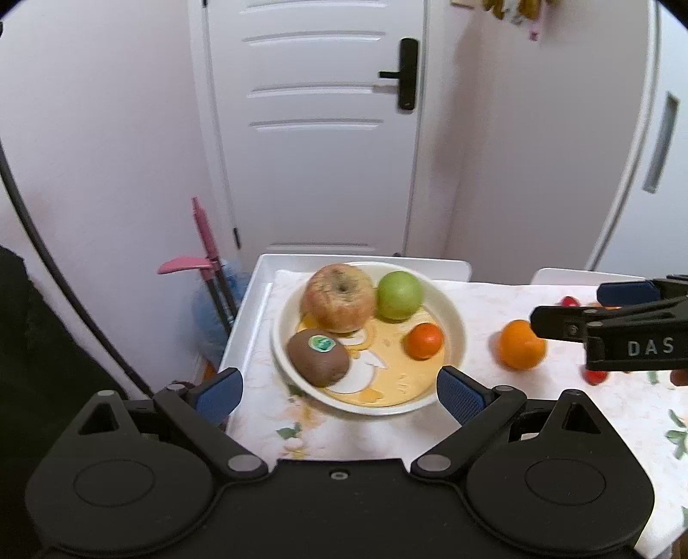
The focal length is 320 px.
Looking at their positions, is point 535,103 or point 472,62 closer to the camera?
point 535,103

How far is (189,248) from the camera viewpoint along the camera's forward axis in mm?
1064

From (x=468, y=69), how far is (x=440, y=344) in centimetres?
105.9

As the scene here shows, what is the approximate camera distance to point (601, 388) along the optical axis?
278 millimetres

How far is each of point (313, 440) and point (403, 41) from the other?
1129mm

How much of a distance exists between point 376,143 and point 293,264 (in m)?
0.878

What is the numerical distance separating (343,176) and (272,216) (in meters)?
0.350

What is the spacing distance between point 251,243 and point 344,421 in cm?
125.7

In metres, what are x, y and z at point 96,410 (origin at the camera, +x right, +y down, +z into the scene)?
(-0.074, 0.034, 0.072)

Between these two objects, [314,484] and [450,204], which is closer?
[314,484]

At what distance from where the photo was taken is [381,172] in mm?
1157

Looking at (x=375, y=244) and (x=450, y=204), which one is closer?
(x=450, y=204)

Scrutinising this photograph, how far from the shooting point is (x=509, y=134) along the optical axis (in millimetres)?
707

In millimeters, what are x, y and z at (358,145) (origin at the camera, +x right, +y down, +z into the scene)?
(69, -562, 1085)

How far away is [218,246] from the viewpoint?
1.319m

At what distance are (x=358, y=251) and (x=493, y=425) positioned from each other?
4.524 feet

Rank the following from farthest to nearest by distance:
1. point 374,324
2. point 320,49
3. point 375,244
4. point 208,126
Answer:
1. point 375,244
2. point 208,126
3. point 320,49
4. point 374,324

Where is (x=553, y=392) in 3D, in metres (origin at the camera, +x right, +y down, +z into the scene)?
(0.233, 0.102, 0.282)

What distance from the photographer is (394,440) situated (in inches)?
10.15

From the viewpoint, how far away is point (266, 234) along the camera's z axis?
1.370 m

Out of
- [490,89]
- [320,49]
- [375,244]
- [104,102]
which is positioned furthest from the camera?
[375,244]

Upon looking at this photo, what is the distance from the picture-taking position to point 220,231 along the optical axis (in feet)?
4.361

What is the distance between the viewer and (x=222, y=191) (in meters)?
1.209
